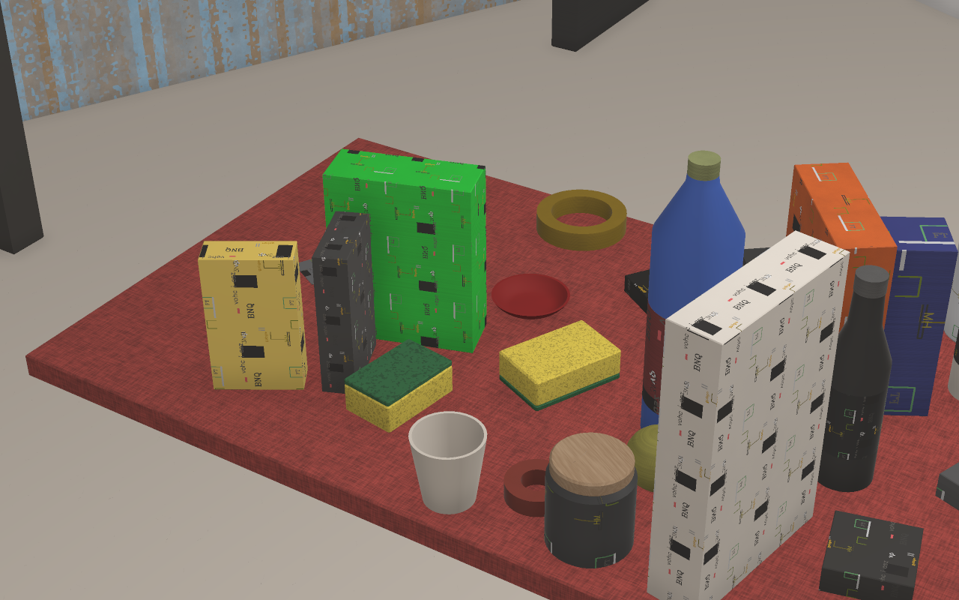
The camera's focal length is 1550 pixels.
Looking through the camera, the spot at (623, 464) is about one hundred thirty-eight centimetres away.
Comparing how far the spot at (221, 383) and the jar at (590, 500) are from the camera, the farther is the spot at (221, 383).
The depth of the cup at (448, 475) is one hundred forty-five centimetres.
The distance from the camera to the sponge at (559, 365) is one hundred sixty-two centimetres.
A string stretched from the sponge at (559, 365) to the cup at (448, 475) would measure twenty-three centimetres.
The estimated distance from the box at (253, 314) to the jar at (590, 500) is forty-four centimetres.
